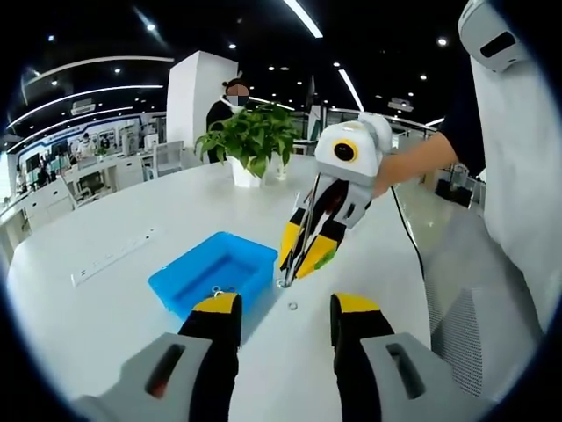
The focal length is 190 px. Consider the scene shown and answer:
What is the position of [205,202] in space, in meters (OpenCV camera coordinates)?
(-0.263, -0.029, 0.573)

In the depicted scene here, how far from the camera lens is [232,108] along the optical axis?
1.24 m

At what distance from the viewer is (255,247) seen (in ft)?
0.96

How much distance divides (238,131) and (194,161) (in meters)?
2.51

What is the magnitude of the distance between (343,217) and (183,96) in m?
3.60

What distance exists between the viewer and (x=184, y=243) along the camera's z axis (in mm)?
356

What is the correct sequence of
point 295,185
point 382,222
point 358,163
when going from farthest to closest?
1. point 295,185
2. point 382,222
3. point 358,163

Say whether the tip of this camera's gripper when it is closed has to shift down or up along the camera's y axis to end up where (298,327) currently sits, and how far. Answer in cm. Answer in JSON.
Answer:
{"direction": "down", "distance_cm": 9.3}

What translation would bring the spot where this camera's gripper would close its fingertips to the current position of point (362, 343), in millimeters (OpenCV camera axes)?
(27, -7, -61)

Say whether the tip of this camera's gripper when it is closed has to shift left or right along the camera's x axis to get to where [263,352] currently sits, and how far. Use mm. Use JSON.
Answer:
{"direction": "left", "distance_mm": 28}

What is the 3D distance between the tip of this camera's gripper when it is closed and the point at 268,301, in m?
0.15

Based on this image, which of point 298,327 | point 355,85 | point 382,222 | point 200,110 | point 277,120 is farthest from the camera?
point 355,85

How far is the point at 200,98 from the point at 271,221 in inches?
123.78

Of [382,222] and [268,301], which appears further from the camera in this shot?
[382,222]

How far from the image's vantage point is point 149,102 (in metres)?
3.79

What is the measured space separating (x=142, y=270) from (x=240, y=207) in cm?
34.3

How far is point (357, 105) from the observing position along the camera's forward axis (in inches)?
179.92

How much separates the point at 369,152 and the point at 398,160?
0.352 feet

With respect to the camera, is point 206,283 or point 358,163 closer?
point 358,163

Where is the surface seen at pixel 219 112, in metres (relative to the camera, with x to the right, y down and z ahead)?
(-0.520, -0.800, 1.275)

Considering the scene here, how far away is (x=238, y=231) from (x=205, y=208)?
17.6 cm

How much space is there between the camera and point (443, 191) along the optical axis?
11.579 feet

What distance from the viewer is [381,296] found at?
9.94 inches

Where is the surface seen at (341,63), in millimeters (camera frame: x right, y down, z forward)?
(1190, -3110, 2850)

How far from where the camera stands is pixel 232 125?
0.58 meters

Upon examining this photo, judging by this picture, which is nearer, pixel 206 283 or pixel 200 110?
pixel 206 283

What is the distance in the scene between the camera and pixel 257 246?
290 mm
